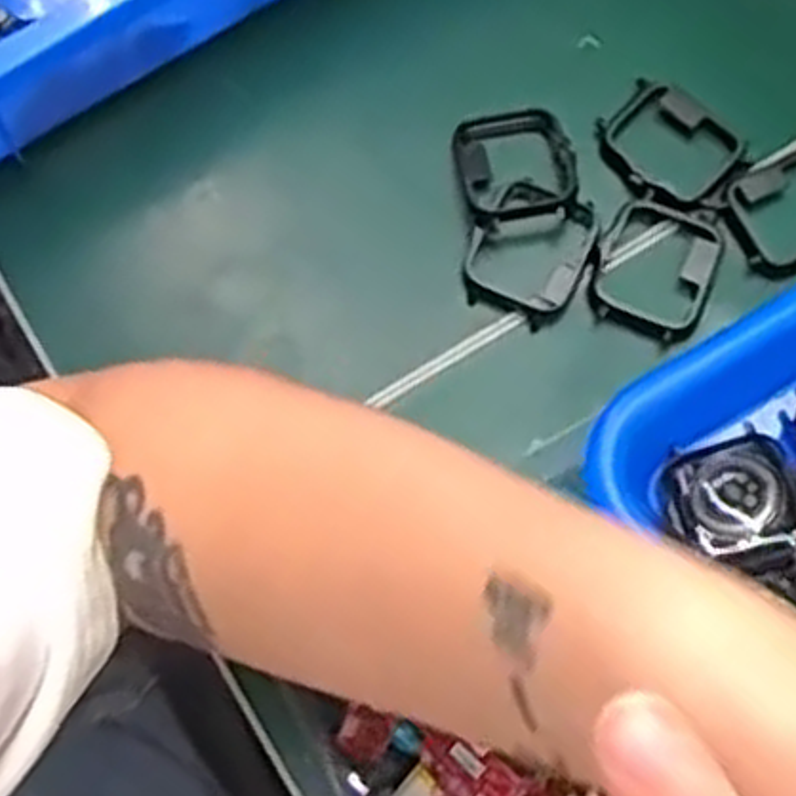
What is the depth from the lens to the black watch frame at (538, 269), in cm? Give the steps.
Edge pixels: (461, 262), (590, 262)
Real size parallel to the image plane ≈ 4.2 cm
Size in the image = 590 − 461 = 129 px
Focal length ≈ 1360 px
Depth = focal length × real size ÷ size in the image = 1360 × 4.2 ÷ 129 = 44.3 cm
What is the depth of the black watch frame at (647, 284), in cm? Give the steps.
Edge pixels: (675, 209), (633, 330)
Real size parallel to the image plane ≈ 4.1 cm
Size in the image = √((675 − 633)² + (330 − 209)²) = 128 px
Depth = focal length × real size ÷ size in the image = 1360 × 4.1 ÷ 128 = 43.6 cm
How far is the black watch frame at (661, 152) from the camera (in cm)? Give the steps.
Edge pixels: (622, 103), (717, 195)
Real size parallel to the image plane ≈ 4.4 cm
Size in the image = √((717 − 622)² + (195 − 103)²) = 132 px
Depth = focal length × real size ÷ size in the image = 1360 × 4.4 ÷ 132 = 45.3 cm
